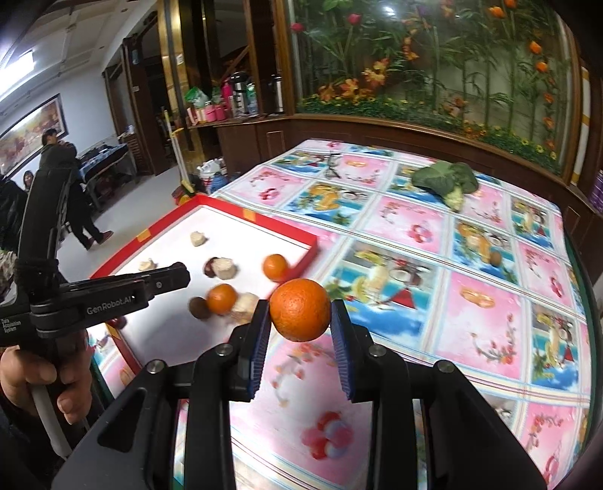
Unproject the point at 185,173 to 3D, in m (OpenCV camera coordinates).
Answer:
(-1.032, -0.681, 1.864)

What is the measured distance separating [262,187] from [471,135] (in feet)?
3.556

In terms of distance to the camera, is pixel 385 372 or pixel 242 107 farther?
pixel 242 107

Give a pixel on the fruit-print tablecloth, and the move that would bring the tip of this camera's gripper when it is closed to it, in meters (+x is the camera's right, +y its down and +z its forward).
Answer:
[482, 301], offset (0.216, 0.026, 0.075)

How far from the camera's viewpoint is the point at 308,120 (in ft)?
4.041

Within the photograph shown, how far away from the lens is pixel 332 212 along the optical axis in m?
0.364

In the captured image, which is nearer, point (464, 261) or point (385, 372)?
point (385, 372)

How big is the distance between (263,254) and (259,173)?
0.265 meters

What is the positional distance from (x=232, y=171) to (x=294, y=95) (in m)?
0.742

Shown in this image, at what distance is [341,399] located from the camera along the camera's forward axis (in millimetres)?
159

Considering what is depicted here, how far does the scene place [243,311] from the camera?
0.678 feet

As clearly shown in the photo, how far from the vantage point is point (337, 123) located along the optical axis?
1157mm

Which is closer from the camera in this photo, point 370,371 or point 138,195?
point 370,371

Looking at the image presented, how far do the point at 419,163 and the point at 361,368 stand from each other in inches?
20.31

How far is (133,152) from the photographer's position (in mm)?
2786

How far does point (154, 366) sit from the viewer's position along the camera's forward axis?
0.199 ft

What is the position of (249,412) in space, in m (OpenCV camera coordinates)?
(-0.041, 0.136, 0.155)

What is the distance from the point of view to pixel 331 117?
3.744 feet
